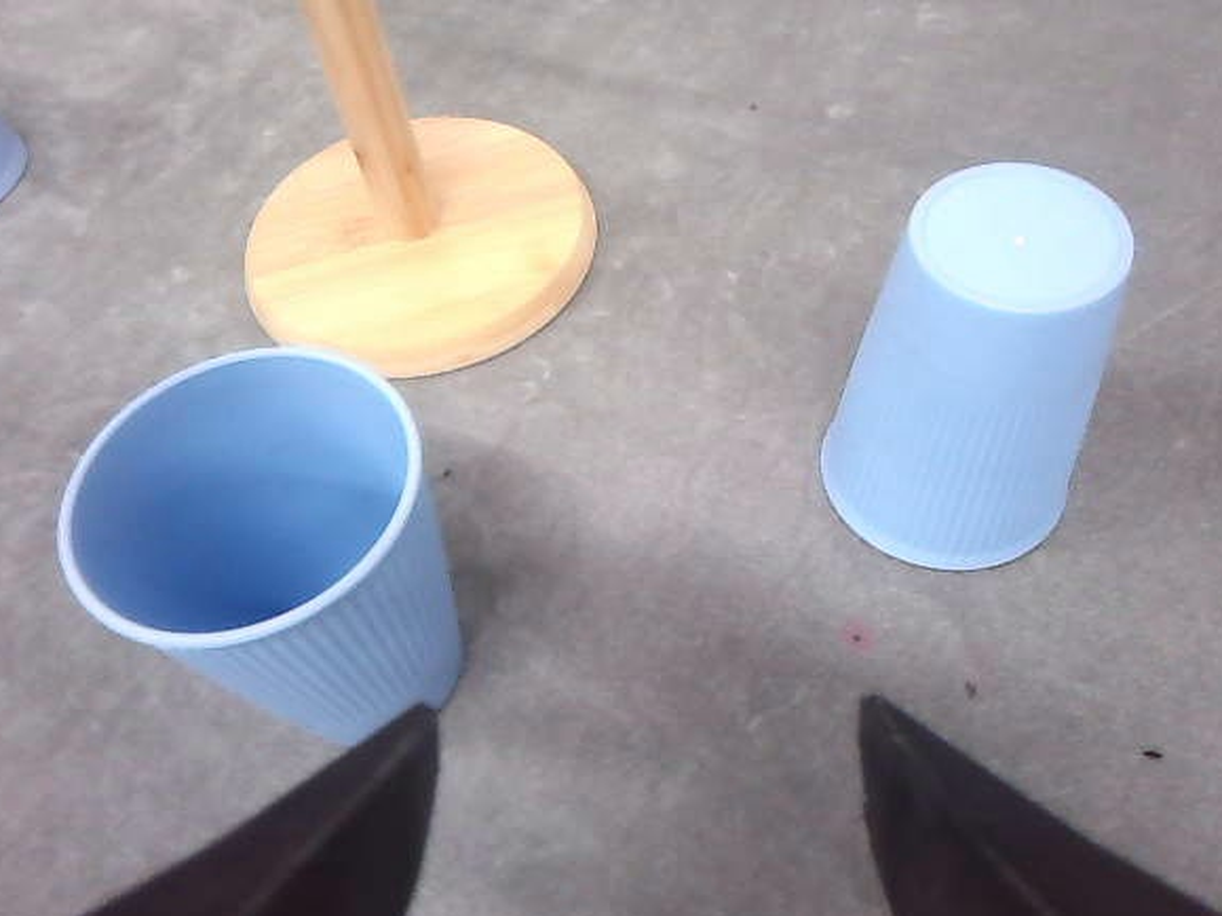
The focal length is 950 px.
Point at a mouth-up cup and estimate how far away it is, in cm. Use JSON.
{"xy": [271, 539], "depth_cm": 28.7}
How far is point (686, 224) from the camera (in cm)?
41.7
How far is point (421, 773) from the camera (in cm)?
11.5
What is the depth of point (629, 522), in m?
0.337
